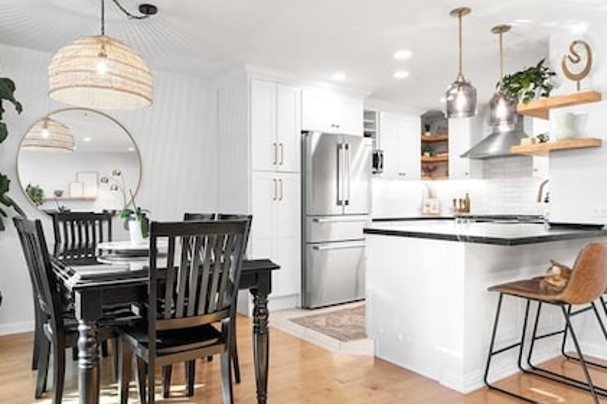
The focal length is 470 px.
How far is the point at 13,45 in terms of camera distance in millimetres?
3570

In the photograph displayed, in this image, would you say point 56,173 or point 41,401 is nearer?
point 41,401

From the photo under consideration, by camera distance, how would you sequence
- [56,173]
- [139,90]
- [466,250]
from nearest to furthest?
1. [139,90]
2. [466,250]
3. [56,173]

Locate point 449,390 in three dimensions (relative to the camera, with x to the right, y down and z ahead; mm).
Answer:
(817, 1073, 2829)

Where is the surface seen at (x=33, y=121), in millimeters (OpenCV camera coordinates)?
(-2292, -680, 3707)

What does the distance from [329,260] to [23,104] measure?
3.22m

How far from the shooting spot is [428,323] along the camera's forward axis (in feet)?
9.95

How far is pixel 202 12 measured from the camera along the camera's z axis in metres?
3.11

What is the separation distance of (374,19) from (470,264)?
1805 mm

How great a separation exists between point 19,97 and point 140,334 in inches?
106

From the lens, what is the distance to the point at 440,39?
3.84 m

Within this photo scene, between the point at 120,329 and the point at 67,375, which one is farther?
the point at 67,375

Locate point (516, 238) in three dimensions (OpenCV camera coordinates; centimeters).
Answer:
(113, 19, 269)

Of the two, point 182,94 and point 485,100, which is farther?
point 485,100

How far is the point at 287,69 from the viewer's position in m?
4.59

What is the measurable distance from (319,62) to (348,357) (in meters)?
2.61

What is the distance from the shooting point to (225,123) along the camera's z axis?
476cm

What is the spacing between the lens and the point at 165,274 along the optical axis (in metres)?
2.03

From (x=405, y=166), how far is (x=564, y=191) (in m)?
2.79

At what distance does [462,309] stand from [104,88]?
2.32m

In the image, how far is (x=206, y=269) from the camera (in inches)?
80.9

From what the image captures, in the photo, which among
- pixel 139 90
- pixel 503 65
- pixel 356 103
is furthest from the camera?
pixel 356 103

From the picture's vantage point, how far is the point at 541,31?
3704 millimetres
